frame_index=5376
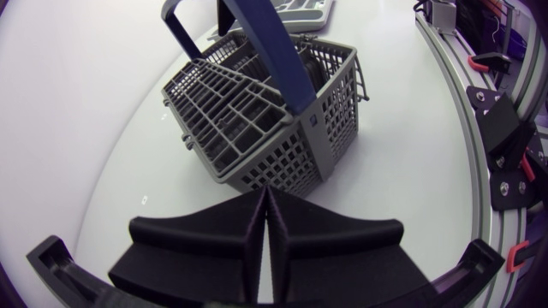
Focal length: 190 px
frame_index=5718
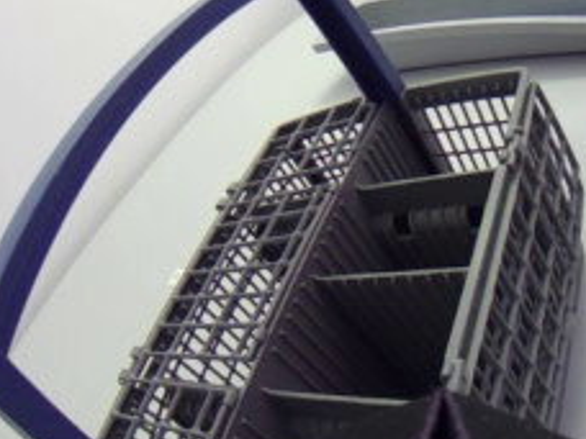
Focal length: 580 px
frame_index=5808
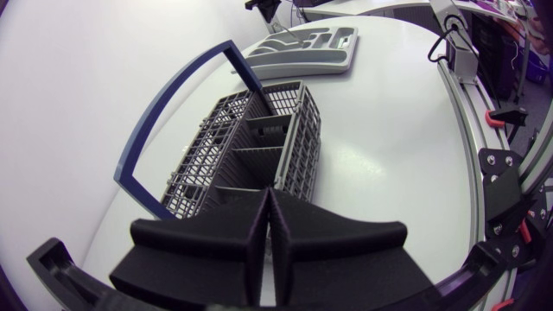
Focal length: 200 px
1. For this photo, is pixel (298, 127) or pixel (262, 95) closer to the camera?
Pixel (298, 127) is in front.
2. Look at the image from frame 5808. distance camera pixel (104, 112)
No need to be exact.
About 50cm from the camera.
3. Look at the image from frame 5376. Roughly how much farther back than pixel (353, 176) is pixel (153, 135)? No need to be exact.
Pixel (153, 135) is 23cm farther back.
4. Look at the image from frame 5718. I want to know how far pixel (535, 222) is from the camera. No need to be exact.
Looks like 21cm.
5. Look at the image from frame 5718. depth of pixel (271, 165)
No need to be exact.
That's 31cm.
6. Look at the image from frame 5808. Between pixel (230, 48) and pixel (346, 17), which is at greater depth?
Pixel (346, 17).
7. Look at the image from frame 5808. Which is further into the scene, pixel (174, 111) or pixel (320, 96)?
pixel (174, 111)
